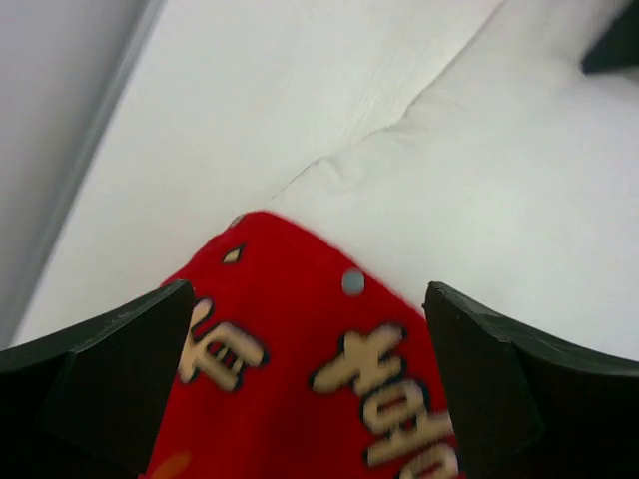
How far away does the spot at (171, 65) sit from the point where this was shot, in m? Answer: ~0.436 m.
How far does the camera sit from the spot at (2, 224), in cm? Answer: ~45.8 cm.
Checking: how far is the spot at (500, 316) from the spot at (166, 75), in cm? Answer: ~45.5 cm.
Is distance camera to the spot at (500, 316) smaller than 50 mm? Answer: No.
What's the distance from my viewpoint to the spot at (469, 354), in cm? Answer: ~10.5 cm.
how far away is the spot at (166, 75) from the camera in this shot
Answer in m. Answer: ~0.438 m.
